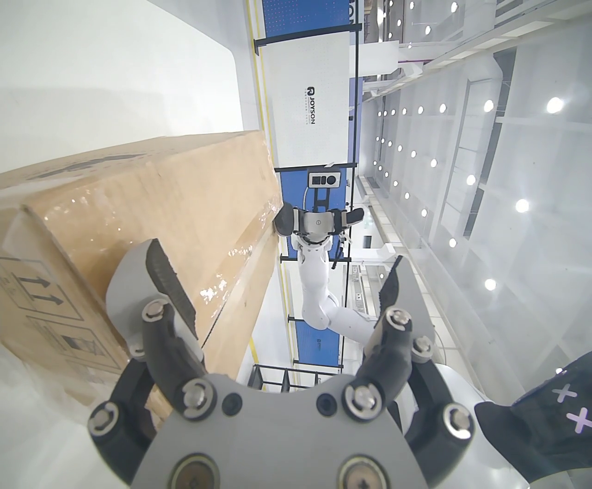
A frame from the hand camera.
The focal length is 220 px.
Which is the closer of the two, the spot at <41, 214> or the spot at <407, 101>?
the spot at <41, 214>
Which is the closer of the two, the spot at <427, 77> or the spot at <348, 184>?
the spot at <348, 184>
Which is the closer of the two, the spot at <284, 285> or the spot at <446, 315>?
the spot at <284, 285>
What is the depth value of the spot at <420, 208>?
547 centimetres
